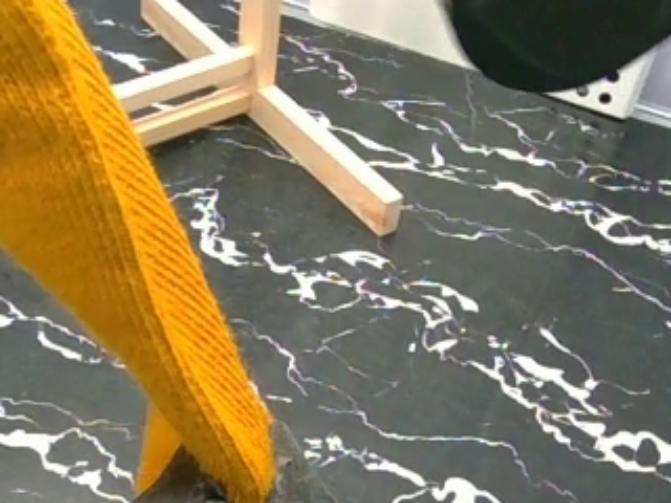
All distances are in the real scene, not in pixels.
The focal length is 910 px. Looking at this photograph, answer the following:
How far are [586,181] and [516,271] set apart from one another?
10.1 cm

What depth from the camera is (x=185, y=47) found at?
0.613m

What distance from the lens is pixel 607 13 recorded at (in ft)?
0.671

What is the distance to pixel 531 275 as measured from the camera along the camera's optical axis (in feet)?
1.630

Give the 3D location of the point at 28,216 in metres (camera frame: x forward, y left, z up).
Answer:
(0.110, 0.038, 0.004)

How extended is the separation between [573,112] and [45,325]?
14.68 inches

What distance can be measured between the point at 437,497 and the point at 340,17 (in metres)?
0.399

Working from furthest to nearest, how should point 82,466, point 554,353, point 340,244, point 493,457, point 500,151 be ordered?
point 500,151, point 340,244, point 554,353, point 493,457, point 82,466

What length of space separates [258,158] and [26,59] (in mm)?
445

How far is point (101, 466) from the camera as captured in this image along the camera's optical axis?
14.81 inches

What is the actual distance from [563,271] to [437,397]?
120 mm

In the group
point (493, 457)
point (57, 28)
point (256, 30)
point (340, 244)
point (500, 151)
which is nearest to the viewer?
point (57, 28)

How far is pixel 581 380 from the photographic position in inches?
17.54

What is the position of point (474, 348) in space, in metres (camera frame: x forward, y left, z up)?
(0.453, -0.068, -0.049)

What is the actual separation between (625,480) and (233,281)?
0.689 ft

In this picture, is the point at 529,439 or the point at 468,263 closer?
the point at 529,439

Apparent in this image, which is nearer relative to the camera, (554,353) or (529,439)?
(529,439)

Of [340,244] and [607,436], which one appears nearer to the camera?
[607,436]

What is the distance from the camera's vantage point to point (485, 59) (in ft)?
0.711

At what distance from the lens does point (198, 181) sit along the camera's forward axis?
0.525 metres

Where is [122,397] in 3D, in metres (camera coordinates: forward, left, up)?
(0.406, 0.098, -0.067)

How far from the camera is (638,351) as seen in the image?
465 millimetres

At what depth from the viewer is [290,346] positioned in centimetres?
43.9
